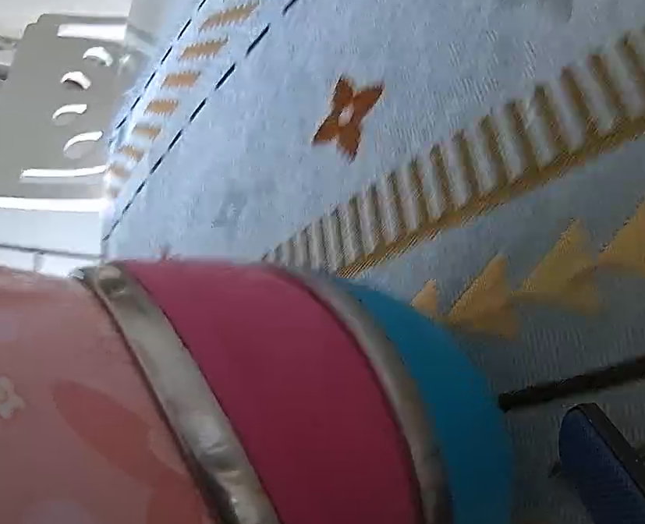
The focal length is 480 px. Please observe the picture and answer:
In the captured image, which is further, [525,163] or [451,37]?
[451,37]

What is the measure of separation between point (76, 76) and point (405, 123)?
0.700 metres

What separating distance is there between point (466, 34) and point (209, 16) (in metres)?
0.262

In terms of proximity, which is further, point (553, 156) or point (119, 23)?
point (119, 23)

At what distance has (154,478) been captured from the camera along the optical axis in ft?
0.188

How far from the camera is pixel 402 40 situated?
164 mm

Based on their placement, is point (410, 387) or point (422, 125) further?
point (422, 125)

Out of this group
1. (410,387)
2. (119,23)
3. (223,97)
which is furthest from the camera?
(119,23)

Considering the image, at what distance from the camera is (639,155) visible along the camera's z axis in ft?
0.313

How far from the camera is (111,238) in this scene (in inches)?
17.49

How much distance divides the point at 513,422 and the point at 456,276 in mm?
45

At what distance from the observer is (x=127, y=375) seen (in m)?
0.066

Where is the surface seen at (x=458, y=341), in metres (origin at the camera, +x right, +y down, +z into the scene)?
(0.038, 0.023, 0.131)

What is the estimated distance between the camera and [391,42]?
0.555 feet

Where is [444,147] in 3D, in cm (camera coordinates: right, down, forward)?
(3.8, -3.6, 14.4)

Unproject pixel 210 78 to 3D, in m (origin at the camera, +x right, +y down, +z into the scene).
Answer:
(-0.077, -0.124, 0.304)

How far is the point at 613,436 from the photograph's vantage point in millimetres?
78

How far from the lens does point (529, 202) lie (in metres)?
0.119

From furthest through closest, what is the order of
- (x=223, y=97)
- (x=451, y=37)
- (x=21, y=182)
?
1. (x=21, y=182)
2. (x=223, y=97)
3. (x=451, y=37)

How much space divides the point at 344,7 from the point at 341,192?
3.56 inches

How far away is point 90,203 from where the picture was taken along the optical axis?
602 millimetres

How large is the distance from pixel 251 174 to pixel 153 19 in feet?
1.264

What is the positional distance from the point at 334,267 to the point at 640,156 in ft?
0.369
